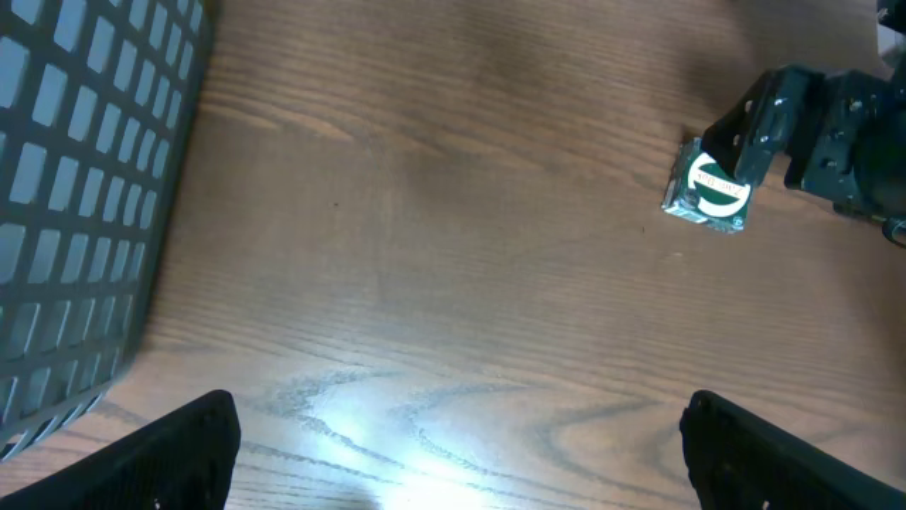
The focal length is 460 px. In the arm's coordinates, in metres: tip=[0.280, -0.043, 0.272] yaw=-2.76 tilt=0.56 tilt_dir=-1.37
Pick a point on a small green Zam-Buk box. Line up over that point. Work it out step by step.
Small green Zam-Buk box: pixel (705, 199)
Where the gripper would land: (416, 328)
Gap right in the image ≈ 0.236 m
Gap up in the image ≈ 0.108 m
Image right, in the arm's axes = (cos(yaw), sin(yaw)) = (cos(-2.76), sin(-2.76)) = (-0.928, -0.372)
Image up, in the arm's axes = (-sin(yaw), cos(yaw)) = (0.372, -0.928)
Move = gap right * image right + gap up * image up = 0.236 * (-0.928, -0.372) + 0.108 * (0.372, -0.928) = (-0.179, -0.188) m
Goal = tip + move = (0.280, -0.043) + (-0.179, -0.188) = (0.101, -0.231) m
Length of the move = sqrt((-0.179)^2 + (-0.188)^2) = 0.260 m
Lined up before the move (within 0.02 m)? 0.260 >= 0.02, so no
